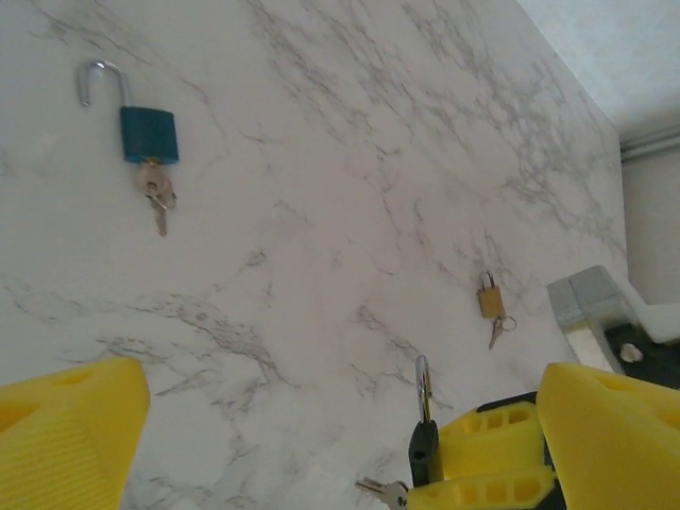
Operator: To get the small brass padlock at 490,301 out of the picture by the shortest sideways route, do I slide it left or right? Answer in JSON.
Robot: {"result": "right"}
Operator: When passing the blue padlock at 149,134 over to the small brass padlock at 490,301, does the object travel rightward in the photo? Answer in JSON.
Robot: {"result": "yes"}
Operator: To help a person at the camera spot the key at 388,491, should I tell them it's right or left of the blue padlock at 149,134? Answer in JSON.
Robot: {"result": "right"}
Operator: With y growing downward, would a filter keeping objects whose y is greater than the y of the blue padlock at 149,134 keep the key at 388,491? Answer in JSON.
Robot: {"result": "yes"}
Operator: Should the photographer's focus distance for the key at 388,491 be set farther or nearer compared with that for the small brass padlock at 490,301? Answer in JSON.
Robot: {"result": "nearer"}
